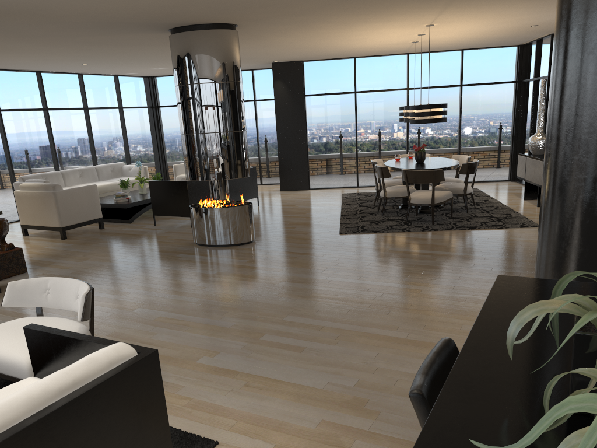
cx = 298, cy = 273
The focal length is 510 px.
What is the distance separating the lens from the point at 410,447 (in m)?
2.60

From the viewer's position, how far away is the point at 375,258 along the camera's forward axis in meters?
5.99

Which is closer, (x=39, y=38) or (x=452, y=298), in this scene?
(x=452, y=298)

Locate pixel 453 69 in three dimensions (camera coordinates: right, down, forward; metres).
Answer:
(3.23, -4.24, 10.69)

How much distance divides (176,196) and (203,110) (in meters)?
2.15

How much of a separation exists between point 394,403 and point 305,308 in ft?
5.58

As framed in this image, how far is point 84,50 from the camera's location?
7656mm

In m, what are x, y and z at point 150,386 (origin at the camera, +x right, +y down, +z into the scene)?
(-0.61, 0.46, 2.10)

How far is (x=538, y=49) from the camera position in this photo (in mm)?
9641

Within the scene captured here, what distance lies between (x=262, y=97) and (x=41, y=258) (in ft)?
23.9

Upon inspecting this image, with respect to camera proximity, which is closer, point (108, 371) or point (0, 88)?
point (108, 371)

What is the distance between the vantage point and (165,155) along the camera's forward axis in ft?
43.0

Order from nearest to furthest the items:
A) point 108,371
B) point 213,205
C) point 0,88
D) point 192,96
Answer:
point 108,371 < point 192,96 < point 213,205 < point 0,88

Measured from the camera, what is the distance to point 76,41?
6.84 m

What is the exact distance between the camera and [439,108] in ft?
24.0

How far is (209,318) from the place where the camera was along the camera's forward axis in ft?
14.6

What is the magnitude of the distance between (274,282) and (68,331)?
10.1 ft

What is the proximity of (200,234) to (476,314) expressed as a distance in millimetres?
4024

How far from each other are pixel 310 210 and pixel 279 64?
12.4ft

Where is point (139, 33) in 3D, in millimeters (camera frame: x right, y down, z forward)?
(-2016, -3031, 6508)

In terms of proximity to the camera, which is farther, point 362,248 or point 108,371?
point 362,248

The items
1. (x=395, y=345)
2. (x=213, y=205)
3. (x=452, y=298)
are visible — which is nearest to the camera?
(x=395, y=345)

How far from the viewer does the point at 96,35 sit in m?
6.49
